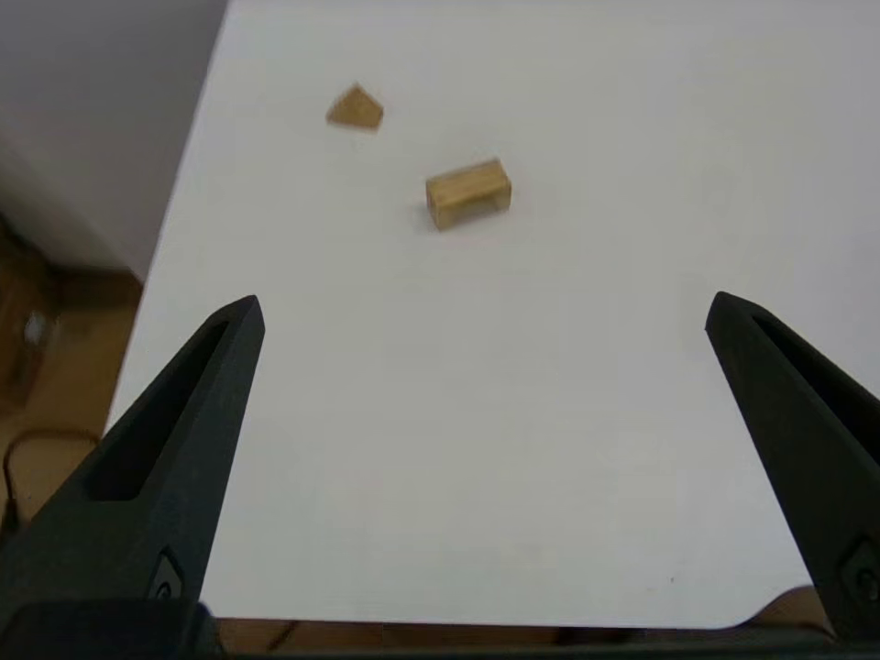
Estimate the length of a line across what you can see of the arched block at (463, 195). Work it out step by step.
Actual span ≈ 6.5 cm
Opposite edges: (427, 207), (510, 181)
Apparent span = √((510 − 427)² + (207 − 181)²) = 87 px
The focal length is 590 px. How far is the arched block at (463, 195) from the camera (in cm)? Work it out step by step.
Depth = focal length × actual span ÷ apparent span = 590 × 6.5 ÷ 87 = 44.1 cm
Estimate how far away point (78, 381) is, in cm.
119.2
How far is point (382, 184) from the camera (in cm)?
48.2
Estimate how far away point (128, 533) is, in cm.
6.9
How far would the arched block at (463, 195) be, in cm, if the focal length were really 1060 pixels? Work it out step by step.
Depth = focal length × actual span ÷ apparent span = 1060 × 6.5 ÷ 87 = 79.2 cm
